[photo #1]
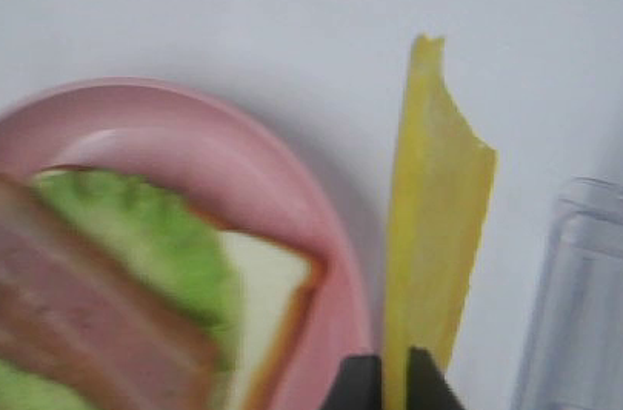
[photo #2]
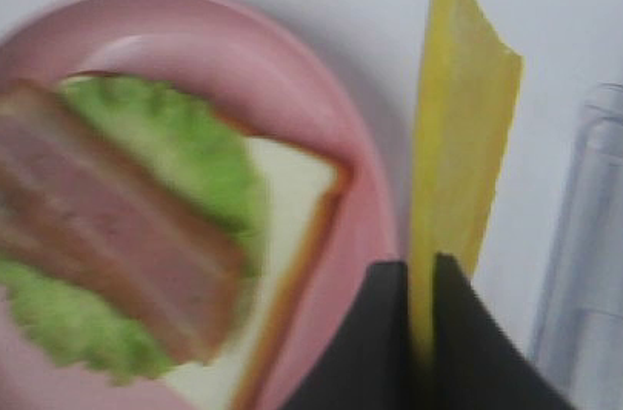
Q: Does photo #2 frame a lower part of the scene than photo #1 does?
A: Yes
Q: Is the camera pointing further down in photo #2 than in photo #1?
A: Yes
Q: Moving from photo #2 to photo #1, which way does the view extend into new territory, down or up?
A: Up
